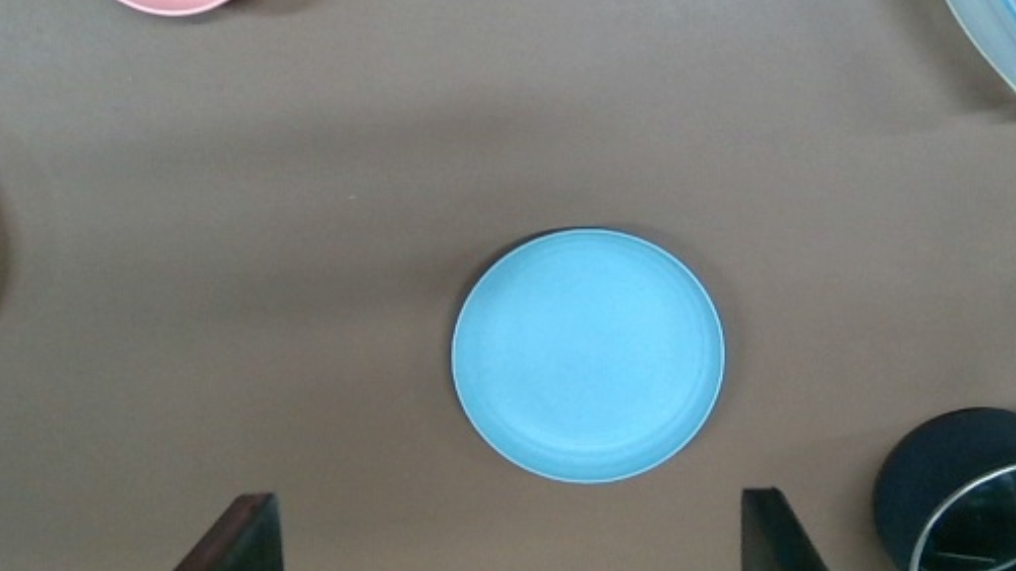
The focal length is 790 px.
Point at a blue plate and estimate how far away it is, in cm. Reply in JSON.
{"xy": [585, 357], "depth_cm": 58.8}
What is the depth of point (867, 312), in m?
0.584
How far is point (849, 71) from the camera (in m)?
0.543
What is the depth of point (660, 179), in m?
0.562
